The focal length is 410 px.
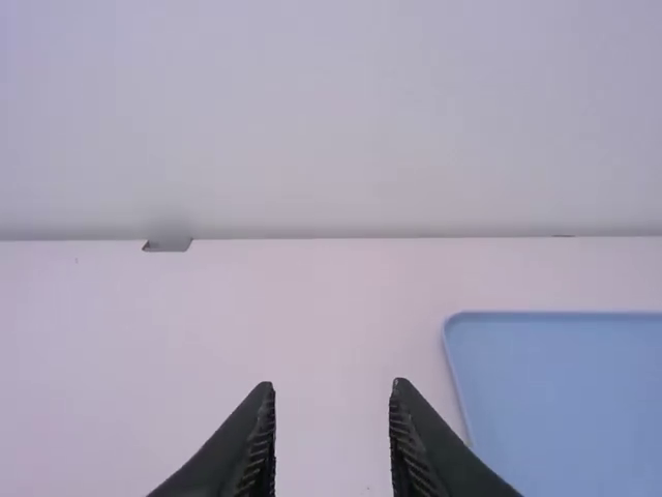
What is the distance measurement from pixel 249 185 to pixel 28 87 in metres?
0.302

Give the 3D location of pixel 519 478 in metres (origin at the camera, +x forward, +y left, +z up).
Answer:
(0.295, -0.138, -0.166)

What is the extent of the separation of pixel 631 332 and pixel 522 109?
295mm

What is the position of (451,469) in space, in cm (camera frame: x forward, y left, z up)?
(6.0, -1.8, -3.2)

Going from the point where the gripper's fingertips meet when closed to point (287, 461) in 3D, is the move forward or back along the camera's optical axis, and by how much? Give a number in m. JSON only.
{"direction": "forward", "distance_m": 0.215}

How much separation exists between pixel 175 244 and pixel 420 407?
58.6 cm

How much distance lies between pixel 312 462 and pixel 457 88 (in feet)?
1.489

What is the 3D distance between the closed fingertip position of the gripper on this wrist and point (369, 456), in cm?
25.2

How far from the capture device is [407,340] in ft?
1.360

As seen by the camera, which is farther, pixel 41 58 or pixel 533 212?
pixel 533 212

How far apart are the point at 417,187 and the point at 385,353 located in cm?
26.7

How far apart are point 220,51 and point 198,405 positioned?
405mm

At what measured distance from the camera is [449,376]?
37.7 centimetres

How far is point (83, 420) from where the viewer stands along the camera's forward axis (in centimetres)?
33.8

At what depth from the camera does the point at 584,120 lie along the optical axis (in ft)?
1.729

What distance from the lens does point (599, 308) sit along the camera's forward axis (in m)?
0.452

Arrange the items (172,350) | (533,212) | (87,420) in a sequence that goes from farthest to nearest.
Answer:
(533,212) > (172,350) > (87,420)

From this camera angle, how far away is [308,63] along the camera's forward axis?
49.9 centimetres

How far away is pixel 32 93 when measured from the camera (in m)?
0.518

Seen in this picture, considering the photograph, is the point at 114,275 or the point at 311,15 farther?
the point at 114,275

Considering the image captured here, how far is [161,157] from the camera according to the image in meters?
0.557

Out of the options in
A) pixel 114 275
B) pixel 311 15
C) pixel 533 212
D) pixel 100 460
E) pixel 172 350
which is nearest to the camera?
pixel 100 460

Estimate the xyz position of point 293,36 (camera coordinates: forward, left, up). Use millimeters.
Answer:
(485, 47, 260)

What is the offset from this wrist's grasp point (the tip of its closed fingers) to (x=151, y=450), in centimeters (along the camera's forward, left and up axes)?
(22.2, 14.3, -12.1)

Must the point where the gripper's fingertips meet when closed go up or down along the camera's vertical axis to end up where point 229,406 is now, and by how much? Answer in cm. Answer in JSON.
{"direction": "down", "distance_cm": 9.8}

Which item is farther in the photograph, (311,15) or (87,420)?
(311,15)

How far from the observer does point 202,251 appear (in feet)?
1.811
